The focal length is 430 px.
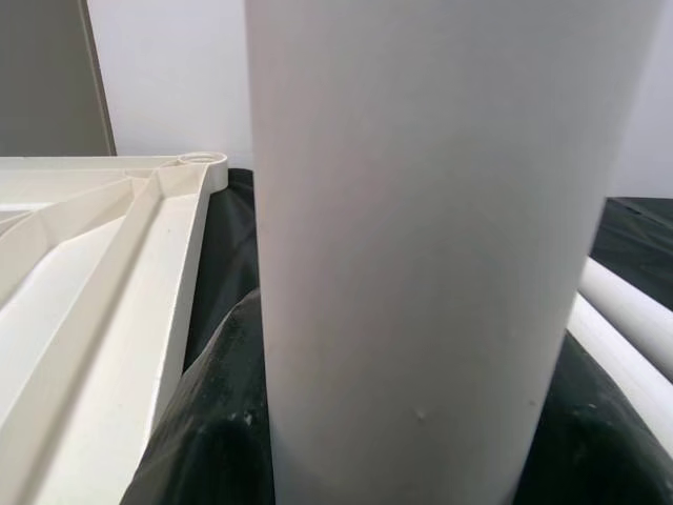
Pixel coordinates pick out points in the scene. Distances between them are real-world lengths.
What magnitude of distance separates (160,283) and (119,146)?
1.179 ft

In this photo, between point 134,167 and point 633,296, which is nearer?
point 633,296

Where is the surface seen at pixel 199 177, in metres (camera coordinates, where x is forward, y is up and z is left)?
(0.456, 0.072, 0.149)

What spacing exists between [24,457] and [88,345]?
66mm

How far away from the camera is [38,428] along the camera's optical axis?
0.164m

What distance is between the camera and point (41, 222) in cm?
34.2

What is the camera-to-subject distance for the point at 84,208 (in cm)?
37.7

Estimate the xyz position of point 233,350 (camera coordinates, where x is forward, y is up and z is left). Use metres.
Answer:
(0.063, -0.016, 0.015)

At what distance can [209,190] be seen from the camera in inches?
18.59

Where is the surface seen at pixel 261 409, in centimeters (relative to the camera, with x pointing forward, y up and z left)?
(5.7, -2.2, 1.0)

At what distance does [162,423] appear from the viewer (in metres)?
0.056

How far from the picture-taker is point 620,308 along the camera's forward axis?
24.3 centimetres

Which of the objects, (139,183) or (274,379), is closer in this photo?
(274,379)

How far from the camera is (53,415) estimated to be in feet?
0.569

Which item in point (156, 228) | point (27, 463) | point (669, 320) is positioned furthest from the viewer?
point (156, 228)

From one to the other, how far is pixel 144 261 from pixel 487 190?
11.52 inches

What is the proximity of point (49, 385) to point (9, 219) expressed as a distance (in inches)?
8.87

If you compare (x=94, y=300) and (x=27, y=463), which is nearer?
(x=27, y=463)

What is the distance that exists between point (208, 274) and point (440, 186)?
0.863ft

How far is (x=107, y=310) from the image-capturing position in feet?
0.789

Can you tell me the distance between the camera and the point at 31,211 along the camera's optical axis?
0.354 metres

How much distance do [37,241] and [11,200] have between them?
8.1 cm

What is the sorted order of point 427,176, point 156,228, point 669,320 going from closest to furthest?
point 427,176 < point 669,320 < point 156,228
